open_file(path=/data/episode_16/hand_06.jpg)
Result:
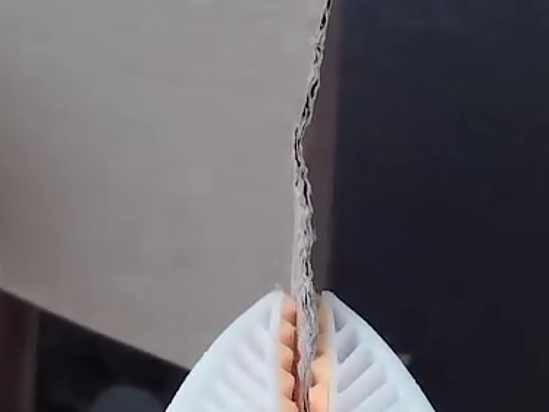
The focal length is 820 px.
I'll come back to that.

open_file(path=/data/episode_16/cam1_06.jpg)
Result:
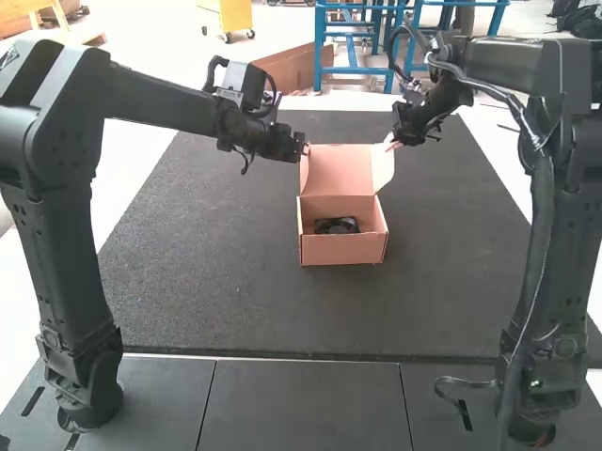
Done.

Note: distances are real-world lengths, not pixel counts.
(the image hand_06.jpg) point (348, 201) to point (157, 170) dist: 12 centimeters
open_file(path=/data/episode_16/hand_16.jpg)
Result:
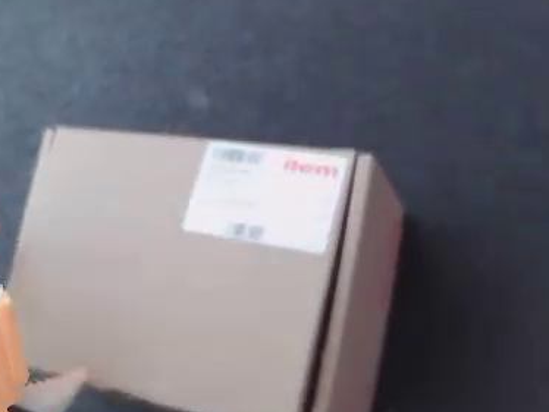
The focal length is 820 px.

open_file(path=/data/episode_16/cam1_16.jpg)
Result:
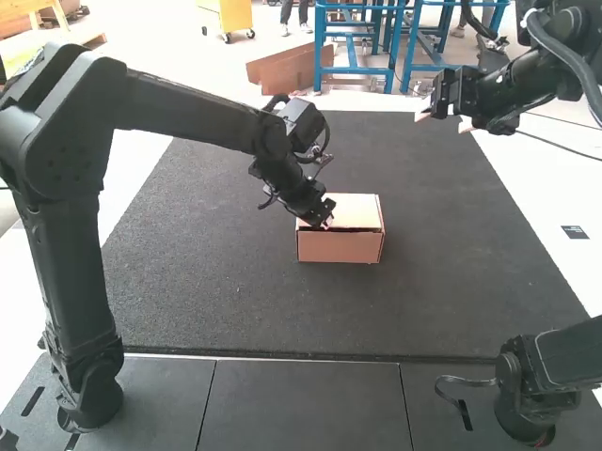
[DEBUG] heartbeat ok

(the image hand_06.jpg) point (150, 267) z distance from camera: 20 centimeters
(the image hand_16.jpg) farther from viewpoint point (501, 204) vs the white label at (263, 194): point (501, 204)
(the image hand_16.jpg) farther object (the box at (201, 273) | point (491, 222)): point (491, 222)
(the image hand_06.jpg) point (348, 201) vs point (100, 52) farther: point (348, 201)
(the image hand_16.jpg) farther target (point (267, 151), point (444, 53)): point (444, 53)
